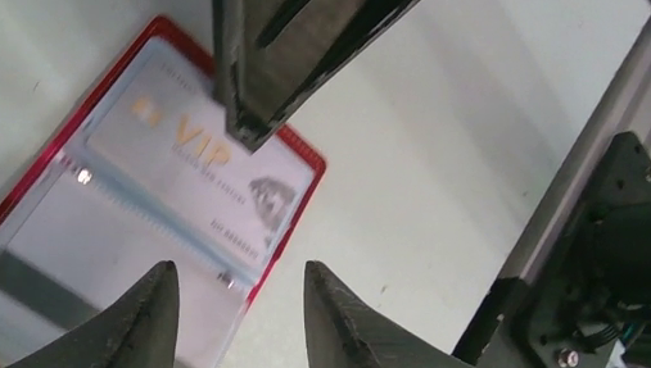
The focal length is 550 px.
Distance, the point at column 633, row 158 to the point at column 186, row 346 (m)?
0.355

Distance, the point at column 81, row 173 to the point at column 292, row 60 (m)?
0.085

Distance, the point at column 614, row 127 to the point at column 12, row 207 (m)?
0.407

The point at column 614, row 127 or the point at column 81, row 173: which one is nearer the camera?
point at column 81, row 173

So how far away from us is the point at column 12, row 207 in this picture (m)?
0.182

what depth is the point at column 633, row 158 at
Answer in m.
0.420

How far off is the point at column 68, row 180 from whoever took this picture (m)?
0.186

